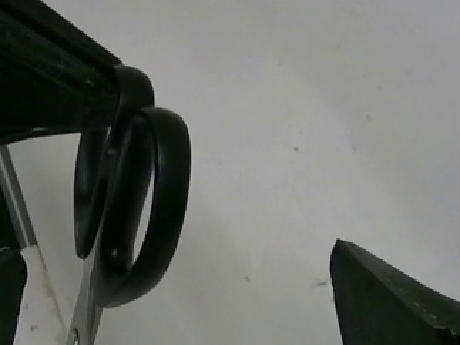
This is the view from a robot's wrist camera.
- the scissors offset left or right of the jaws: Left: 0.8 centimetres
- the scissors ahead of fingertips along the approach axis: 1.6 centimetres
